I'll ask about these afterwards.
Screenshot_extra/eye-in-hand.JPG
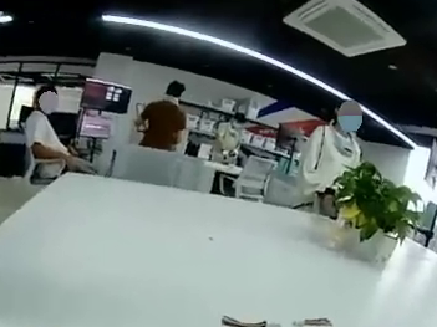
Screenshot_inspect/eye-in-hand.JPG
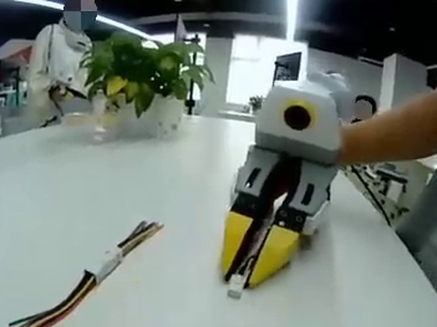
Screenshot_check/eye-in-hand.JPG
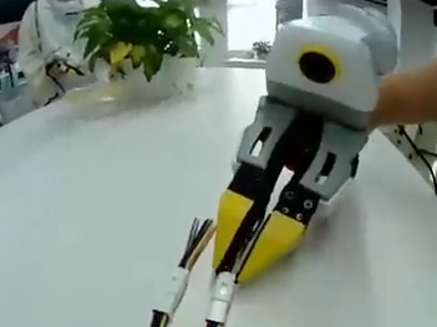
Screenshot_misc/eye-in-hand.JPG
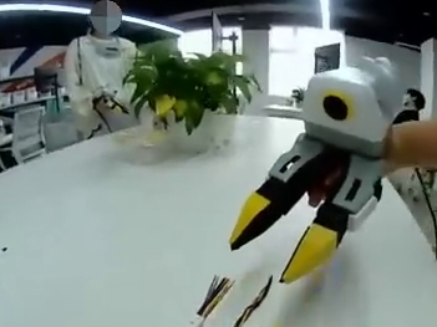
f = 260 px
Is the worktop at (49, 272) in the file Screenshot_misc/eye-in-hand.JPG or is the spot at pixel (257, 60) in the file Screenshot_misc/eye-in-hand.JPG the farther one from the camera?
the spot at pixel (257, 60) in the file Screenshot_misc/eye-in-hand.JPG
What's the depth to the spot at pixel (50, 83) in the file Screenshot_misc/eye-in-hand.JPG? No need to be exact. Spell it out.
three hundred fifty-seven centimetres
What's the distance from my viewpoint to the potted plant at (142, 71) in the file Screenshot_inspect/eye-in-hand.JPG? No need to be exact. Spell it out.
sixty-four centimetres
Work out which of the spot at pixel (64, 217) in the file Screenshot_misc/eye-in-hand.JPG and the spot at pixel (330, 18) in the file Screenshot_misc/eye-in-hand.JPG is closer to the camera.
the spot at pixel (64, 217) in the file Screenshot_misc/eye-in-hand.JPG
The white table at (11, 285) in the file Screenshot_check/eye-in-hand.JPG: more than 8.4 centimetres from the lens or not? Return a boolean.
true
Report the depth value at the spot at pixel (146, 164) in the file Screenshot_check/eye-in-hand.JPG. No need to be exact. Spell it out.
thirty-two centimetres
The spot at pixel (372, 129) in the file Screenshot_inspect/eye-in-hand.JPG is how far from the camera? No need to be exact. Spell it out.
thirty centimetres
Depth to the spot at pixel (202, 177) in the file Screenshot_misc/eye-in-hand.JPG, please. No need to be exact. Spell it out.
fifty-five centimetres
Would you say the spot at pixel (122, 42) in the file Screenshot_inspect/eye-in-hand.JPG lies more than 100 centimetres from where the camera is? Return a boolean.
false
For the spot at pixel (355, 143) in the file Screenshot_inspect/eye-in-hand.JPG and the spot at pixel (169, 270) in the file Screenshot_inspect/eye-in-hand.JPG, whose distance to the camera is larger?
the spot at pixel (355, 143) in the file Screenshot_inspect/eye-in-hand.JPG
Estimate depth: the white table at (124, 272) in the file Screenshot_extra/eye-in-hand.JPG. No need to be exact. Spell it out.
thirty-eight centimetres
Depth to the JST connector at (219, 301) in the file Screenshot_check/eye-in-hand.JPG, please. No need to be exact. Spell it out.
thirteen centimetres
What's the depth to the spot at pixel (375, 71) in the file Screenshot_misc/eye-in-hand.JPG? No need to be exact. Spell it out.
nineteen centimetres
